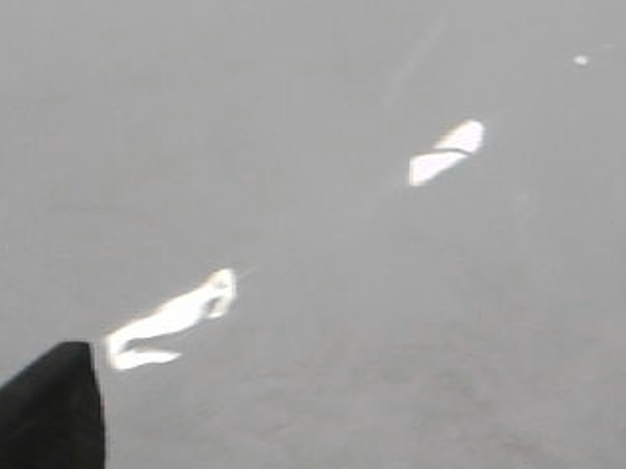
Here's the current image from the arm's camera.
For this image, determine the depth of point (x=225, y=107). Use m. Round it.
0.23 metres

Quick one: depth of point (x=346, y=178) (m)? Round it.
0.24 metres

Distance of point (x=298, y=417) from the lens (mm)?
230 millimetres

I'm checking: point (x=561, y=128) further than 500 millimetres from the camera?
no

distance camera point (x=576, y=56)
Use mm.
279 millimetres

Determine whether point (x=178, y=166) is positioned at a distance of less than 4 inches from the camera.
no

